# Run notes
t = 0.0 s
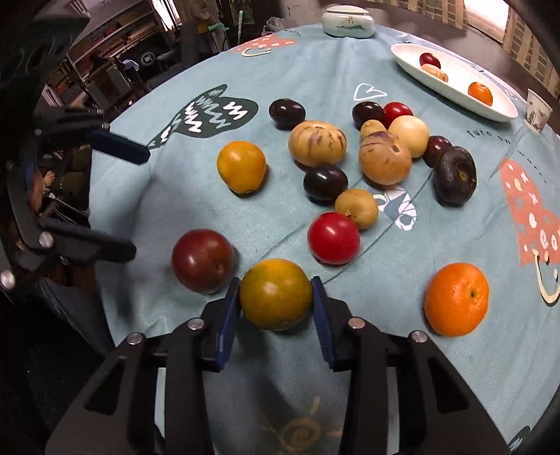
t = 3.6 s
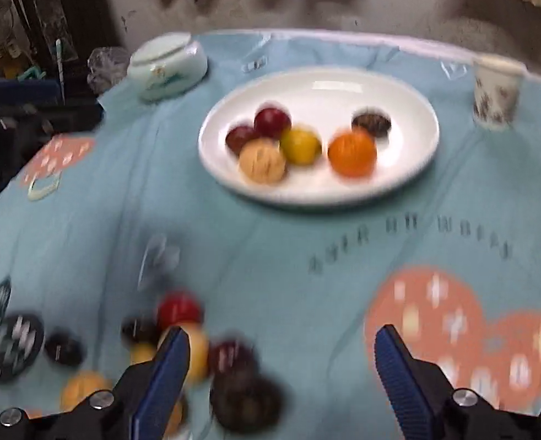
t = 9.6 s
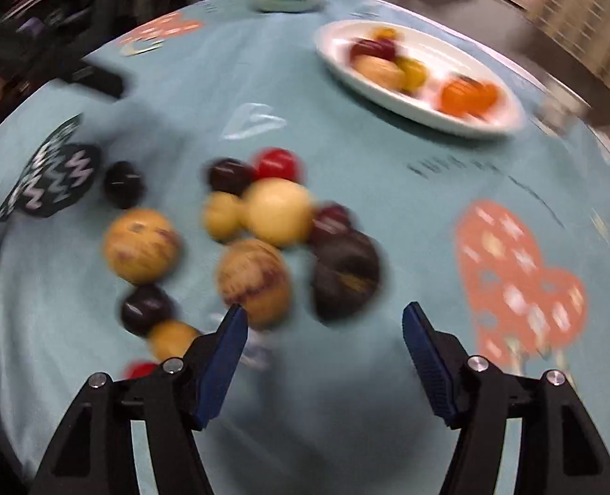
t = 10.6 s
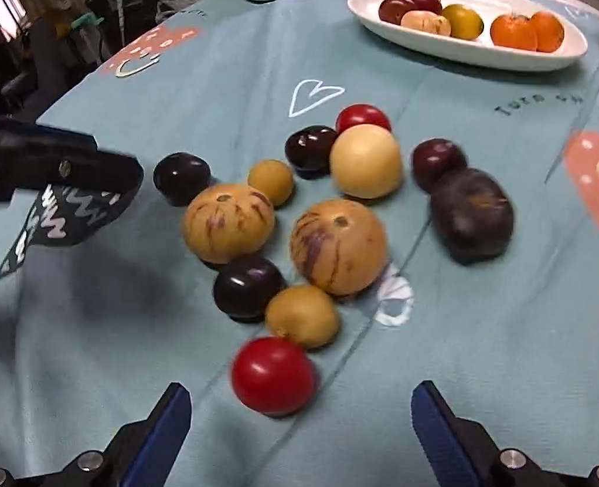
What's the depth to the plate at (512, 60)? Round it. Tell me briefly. Around 0.22 m.
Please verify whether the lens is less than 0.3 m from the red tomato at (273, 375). yes
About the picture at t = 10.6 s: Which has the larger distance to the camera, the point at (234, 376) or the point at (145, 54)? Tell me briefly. The point at (145, 54), by depth.
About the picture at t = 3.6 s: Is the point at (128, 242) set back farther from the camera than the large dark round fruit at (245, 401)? yes
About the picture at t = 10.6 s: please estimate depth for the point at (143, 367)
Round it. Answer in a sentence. Its depth is about 0.15 m.
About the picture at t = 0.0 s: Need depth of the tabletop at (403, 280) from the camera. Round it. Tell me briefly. Maybe 0.12 m.
